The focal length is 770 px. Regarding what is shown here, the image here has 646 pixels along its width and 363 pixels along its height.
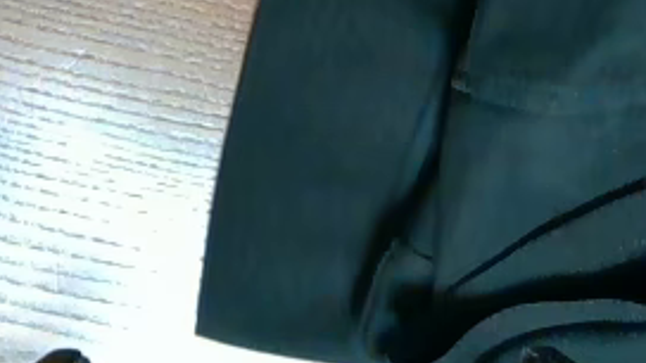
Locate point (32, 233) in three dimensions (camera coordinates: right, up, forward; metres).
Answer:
(-0.096, -0.017, 0.253)

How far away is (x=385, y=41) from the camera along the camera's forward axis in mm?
243

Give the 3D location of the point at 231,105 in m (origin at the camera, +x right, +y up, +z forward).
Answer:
(-0.029, 0.025, 0.247)

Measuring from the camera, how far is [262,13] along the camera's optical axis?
0.774 ft

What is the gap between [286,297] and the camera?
0.271m

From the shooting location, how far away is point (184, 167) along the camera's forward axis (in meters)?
0.252

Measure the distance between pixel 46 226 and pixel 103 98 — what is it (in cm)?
4.8

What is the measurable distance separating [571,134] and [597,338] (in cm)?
6.8

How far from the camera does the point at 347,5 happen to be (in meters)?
0.238

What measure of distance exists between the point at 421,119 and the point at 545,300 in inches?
2.90

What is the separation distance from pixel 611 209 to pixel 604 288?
0.087 ft

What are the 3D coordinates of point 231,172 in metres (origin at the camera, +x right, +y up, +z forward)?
(-0.030, 0.003, 0.253)

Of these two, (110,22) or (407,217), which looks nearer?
(110,22)

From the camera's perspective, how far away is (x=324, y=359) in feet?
0.924

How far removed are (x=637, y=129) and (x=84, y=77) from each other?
181mm

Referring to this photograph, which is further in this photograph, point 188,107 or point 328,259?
point 328,259

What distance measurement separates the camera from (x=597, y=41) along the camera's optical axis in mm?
242

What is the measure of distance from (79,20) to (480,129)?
0.132 metres

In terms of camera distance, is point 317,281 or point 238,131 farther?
point 317,281

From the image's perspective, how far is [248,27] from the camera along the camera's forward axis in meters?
0.239

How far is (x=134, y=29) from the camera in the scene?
234 mm
